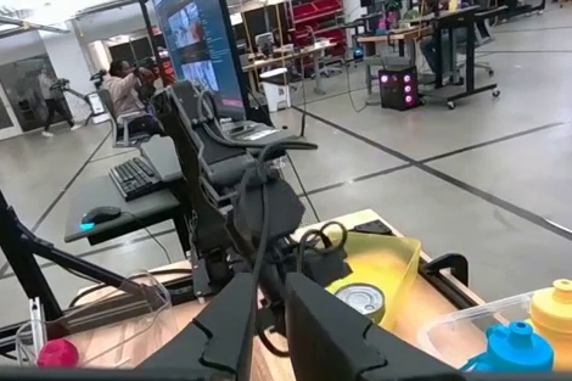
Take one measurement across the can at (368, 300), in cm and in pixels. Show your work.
Actual span ≈ 7.7 cm
Endpoints: (346, 286), (384, 310)
Span in the image = sqrt((384 - 346)^2 + (310 - 286)^2) = 45 px
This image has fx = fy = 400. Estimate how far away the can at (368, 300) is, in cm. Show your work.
Distance = focal length * actual span / span in the image = 400 * 7.7 / 45 = 68.4 cm
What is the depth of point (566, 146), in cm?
300.1
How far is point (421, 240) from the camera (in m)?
2.367
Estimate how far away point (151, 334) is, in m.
0.775
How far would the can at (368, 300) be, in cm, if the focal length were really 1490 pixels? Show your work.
Distance = focal length * actual span / span in the image = 1490 * 7.7 / 45 = 255.0 cm
